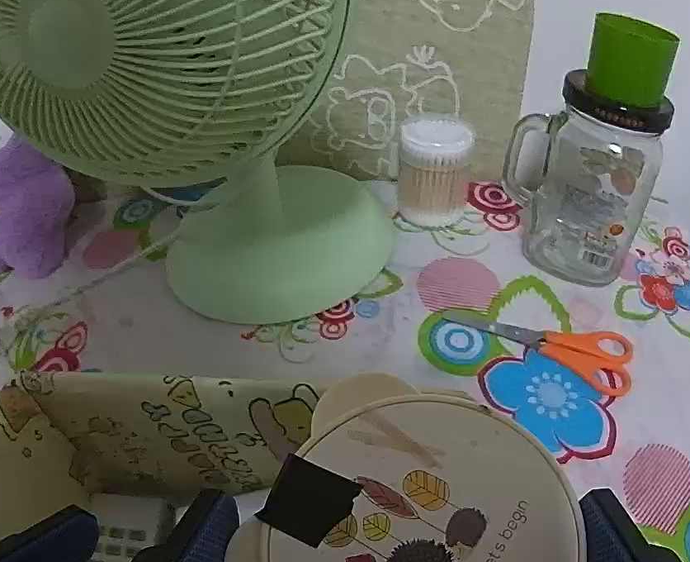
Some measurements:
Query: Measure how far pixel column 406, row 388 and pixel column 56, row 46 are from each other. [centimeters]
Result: 18.7cm.
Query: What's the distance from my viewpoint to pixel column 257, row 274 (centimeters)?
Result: 33.9cm.
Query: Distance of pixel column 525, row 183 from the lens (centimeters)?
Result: 34.6cm.
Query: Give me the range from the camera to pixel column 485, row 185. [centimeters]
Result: 43.9cm.
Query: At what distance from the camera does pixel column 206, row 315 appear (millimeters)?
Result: 336mm.
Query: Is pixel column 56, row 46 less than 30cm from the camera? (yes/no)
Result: Yes.
